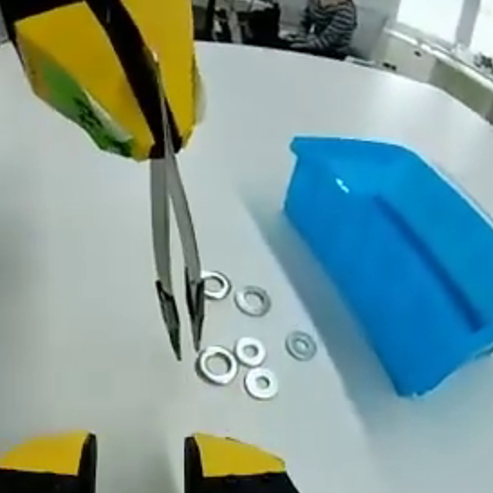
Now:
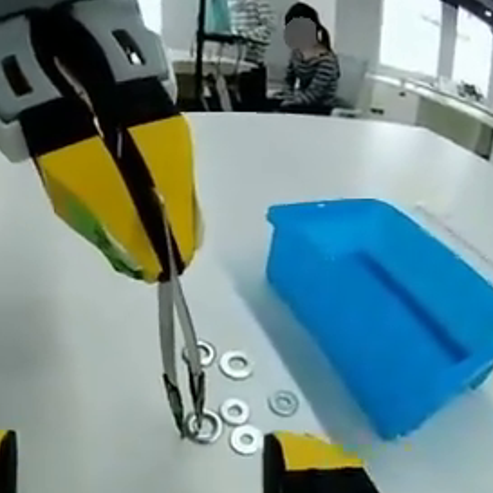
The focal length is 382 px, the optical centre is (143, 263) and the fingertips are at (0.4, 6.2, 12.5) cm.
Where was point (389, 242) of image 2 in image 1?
[412, 193]
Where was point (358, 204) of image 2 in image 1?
[383, 149]
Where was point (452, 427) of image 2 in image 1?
[465, 393]
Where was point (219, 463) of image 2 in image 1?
[233, 407]
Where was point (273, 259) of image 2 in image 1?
[292, 191]
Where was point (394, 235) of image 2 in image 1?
[418, 186]
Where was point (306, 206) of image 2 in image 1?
[331, 141]
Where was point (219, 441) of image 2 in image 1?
[233, 383]
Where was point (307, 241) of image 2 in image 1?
[330, 177]
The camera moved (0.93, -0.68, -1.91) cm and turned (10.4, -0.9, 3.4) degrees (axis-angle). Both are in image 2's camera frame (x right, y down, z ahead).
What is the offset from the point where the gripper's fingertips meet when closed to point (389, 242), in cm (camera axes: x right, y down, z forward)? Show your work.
In image 1: (412, 193)
Lens distortion: too large to triangulate
Depth by eye ≈ 26.1 cm
Right of the camera ≈ 19.8 cm
Down from the camera ≈ -1.7 cm
From the fingertips = (right, down, depth) - fingertips = (19.8, -1.7, 26.1) - (0.4, 6.2, 12.5) = (19.4, -7.9, 13.6) cm
Would the fingertips close on that exact spot? no
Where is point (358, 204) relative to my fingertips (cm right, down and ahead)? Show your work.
In image 1: (383, 149)
Lens distortion: too large to triangulate
Depth by eye ≈ 26.4 cm
Right of the camera ≈ 17.0 cm
Down from the camera ≈ -4.6 cm
From the fingertips = (right, down, depth) - fingertips = (17.0, -4.6, 26.4) - (0.4, 6.2, 12.5) = (16.6, -10.8, 13.9) cm
Would the fingertips close on that exact spot? no
